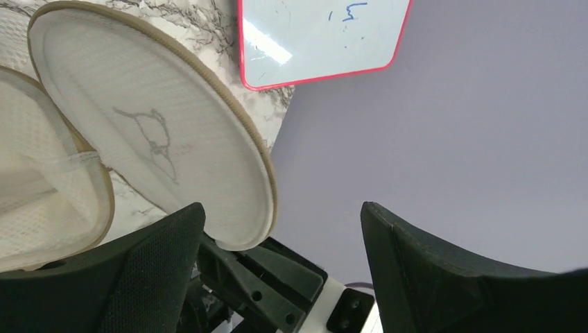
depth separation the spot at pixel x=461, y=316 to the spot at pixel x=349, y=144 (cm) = 58.8
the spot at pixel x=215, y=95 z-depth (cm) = 12.0
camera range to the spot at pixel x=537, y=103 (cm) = 51.4
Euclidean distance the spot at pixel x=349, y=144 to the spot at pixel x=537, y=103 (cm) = 33.8
